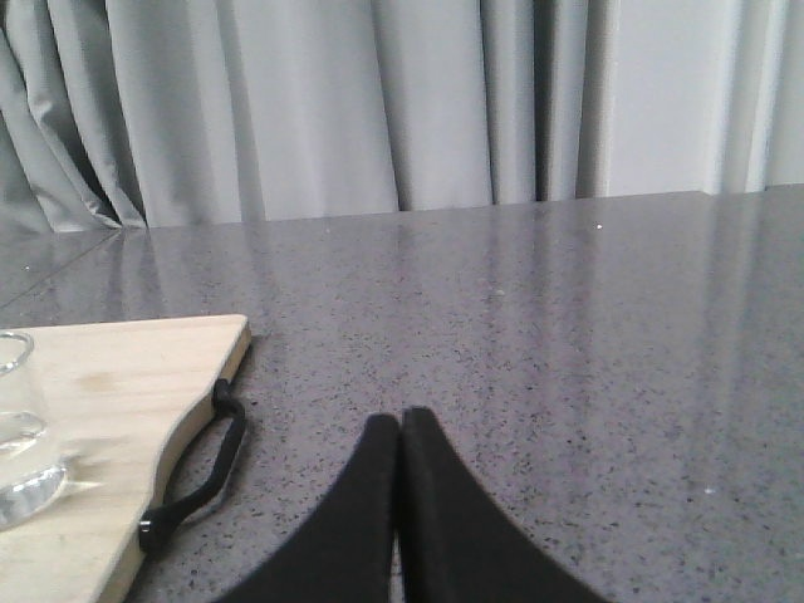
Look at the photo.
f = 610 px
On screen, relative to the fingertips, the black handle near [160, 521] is lower.
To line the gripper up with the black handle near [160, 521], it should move 9.0 cm left and 8.9 cm down.
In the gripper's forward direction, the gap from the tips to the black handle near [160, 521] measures 8.6 cm.
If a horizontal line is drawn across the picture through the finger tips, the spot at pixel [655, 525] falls below it.
